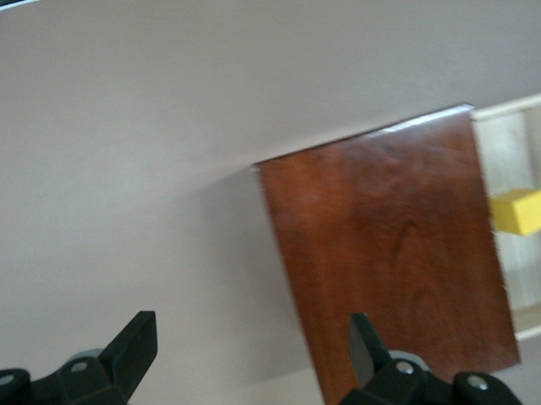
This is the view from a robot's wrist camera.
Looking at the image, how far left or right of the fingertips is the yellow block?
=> right 341 millimeters
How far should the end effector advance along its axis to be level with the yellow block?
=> 282 millimeters
